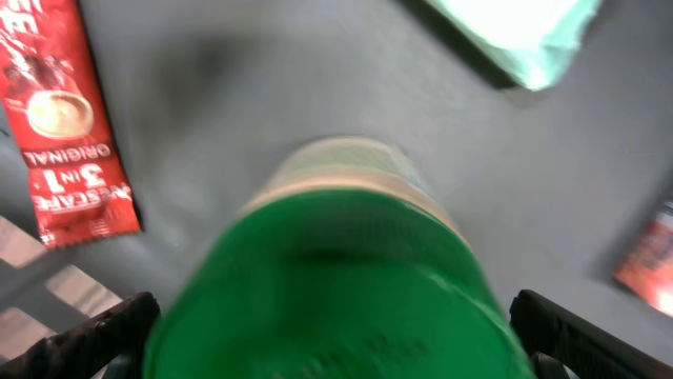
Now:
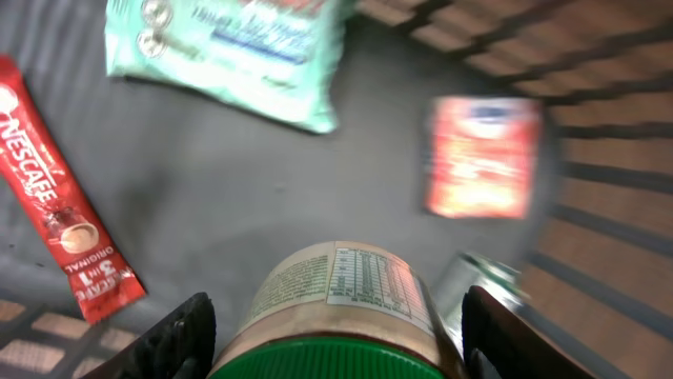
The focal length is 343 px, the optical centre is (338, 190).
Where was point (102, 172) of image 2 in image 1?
[126, 19]
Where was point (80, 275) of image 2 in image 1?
[46, 173]
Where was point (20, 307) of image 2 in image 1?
out of view
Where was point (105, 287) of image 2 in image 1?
[82, 203]
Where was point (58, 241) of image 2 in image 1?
[22, 108]
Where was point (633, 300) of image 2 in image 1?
out of view
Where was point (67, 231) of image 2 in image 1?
[42, 96]
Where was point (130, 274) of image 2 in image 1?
[126, 195]
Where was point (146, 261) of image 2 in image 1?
[154, 185]
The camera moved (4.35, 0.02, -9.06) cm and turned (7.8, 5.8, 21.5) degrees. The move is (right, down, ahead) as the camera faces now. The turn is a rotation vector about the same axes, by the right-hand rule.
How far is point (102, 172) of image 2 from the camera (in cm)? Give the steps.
Same point in image 1: (126, 19)
Lens distortion: small
Without the rotation = (126, 19) rotated by (-7.8, -5.8, -21.5) degrees = (43, 159)
Shift in x = 43 - 102 = -59 px
Pixels from centre = 43 - 338 = -295 px
Depth = (focal length · move right - pixels from centre · move ahead) / shift = (343 · 4.35 - (-295) · (-9.06)) / (-59) = (1492.05 - 2672.7) / (-59) = -1180.65 / (-59) = 20.0 cm
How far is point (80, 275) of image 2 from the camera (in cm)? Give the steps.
Same point in image 1: (46, 173)
Lens distortion: small
Without the rotation = (46, 173) rotated by (-7.8, -5.8, -21.5) degrees = (-2, 349)
Shift in x = -2 - 80 = -82 px
Pixels from centre = -2 - 338 = -340 px
Depth = (focal length · move right - pixels from centre · move ahead) / shift = (343 · 4.35 - (-340) · (-9.06)) / (-82) = (1492.05 - 3080.4) / (-82) = -1588.35 / (-82) = 19.4 cm
